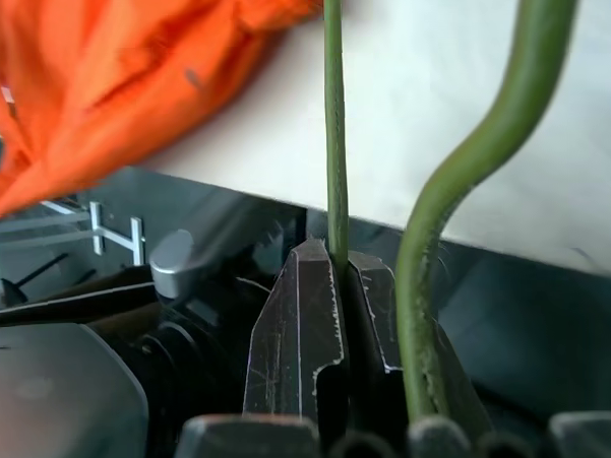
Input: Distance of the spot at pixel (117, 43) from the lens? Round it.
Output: Looks like 19cm.
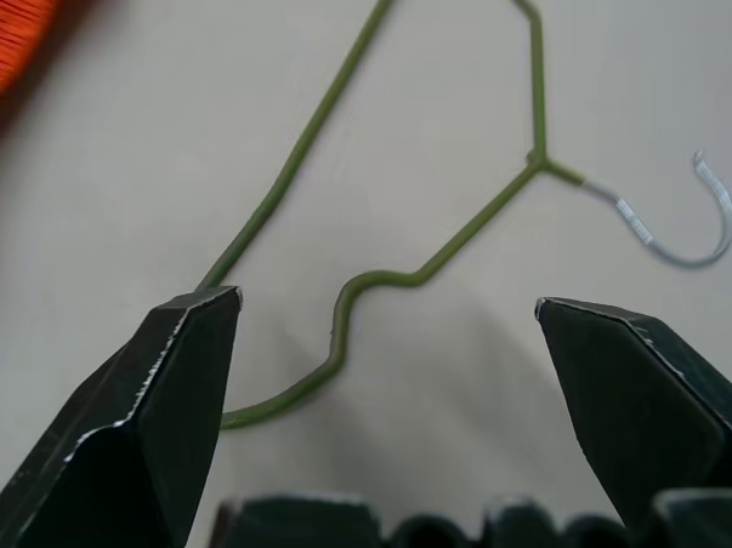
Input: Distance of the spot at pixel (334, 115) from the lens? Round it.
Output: Looks like 18cm.
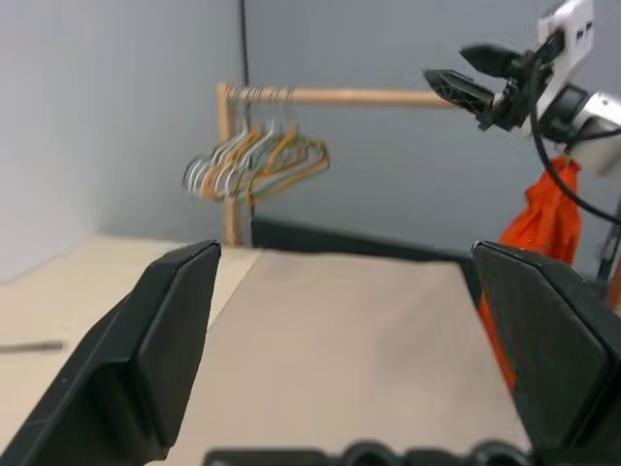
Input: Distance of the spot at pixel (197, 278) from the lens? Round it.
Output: Looks like 9cm.
